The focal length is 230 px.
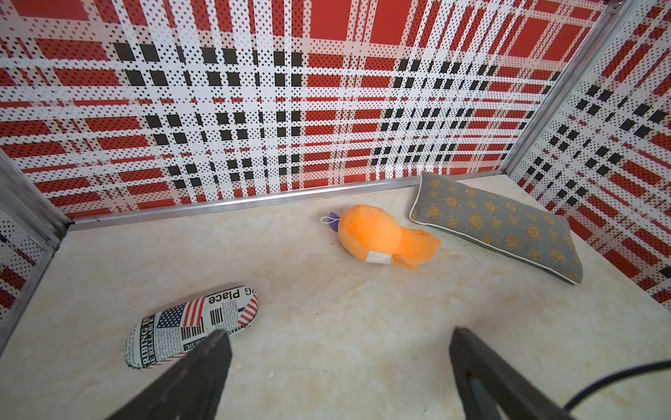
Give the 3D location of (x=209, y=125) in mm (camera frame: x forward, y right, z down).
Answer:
(448, -247, -147)

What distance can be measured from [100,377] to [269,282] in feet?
0.75

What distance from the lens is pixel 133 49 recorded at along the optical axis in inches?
13.27

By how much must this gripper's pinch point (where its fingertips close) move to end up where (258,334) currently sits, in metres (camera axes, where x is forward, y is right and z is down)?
(0.260, -0.121, 0.129)

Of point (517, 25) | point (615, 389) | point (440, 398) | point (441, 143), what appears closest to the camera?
point (440, 398)

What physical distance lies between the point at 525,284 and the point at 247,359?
53.7cm

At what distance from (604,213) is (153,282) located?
1.03 m

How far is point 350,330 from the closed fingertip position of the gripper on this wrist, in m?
0.31

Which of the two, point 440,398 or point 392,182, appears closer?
point 440,398

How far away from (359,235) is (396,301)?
5.14 inches

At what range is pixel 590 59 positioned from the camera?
602 mm

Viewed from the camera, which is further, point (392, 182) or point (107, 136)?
point (392, 182)

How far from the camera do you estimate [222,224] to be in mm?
484

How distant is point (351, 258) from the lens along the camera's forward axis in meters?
0.47

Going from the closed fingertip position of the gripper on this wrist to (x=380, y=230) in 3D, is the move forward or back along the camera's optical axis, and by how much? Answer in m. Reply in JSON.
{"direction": "forward", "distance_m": 0.322}

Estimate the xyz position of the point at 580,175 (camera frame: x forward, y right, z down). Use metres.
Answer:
(0.657, 0.673, -0.083)

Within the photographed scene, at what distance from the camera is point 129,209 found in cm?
50.3

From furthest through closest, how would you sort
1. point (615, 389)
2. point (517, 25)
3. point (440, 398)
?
point (517, 25), point (615, 389), point (440, 398)

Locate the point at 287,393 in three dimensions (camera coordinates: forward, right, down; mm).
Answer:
(313, -68, 230)

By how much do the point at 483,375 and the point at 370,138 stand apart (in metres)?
0.57

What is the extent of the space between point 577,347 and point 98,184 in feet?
2.98

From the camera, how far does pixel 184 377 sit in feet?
0.23

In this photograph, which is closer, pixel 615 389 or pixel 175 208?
pixel 615 389

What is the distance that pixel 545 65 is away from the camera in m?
0.61

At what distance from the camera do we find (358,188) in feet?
2.12

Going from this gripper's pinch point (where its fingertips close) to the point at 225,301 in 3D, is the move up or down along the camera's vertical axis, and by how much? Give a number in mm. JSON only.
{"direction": "down", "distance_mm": 79}

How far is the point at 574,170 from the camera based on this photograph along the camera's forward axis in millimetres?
669
